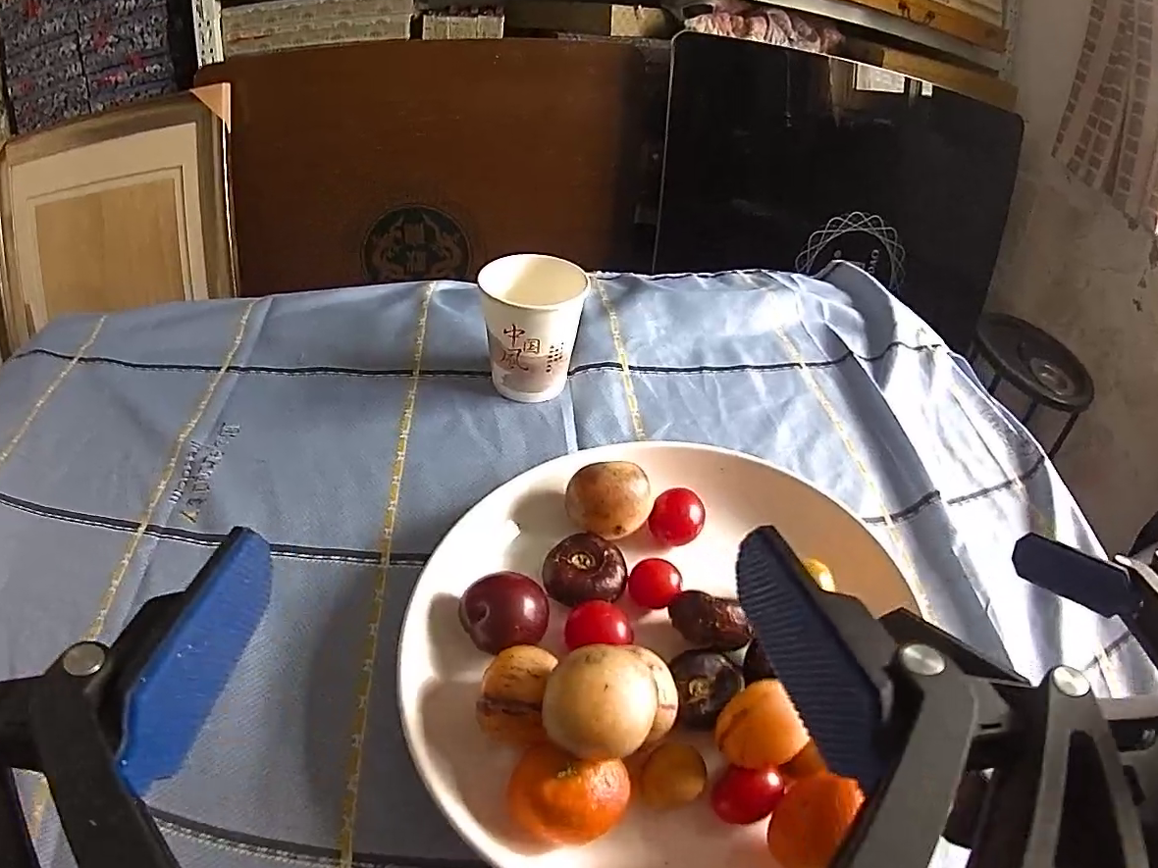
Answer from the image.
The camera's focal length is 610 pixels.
the white plate at (708,862) distance from the blue checked tablecloth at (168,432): 41.4 cm
the white plate camera depth: 17.3 cm
the white paper cup physical width: 6.3 cm
the white paper cup end-to-end length: 10.5 cm
the blue checked tablecloth depth (from camera): 38.3 cm
